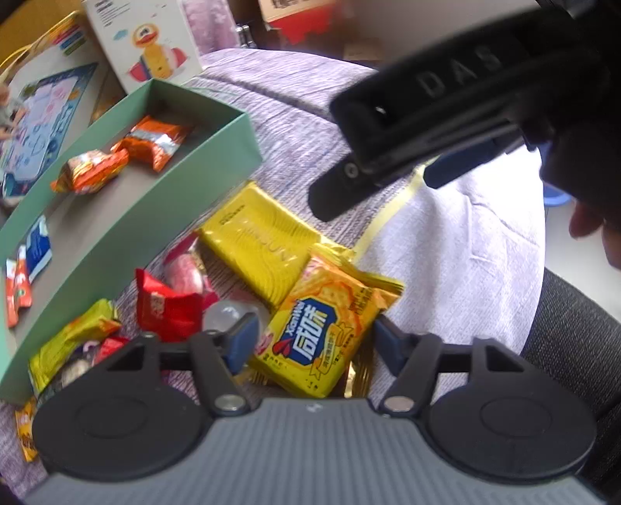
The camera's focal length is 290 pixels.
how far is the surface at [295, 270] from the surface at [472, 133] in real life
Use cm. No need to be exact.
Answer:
14 cm.
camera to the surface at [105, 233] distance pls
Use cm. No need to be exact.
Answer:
18 cm.
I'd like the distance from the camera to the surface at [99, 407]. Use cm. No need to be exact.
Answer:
5 cm.
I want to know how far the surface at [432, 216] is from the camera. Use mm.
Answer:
204 mm.
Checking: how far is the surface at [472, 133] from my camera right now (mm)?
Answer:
67 mm.
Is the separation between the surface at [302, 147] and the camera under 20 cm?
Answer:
No.
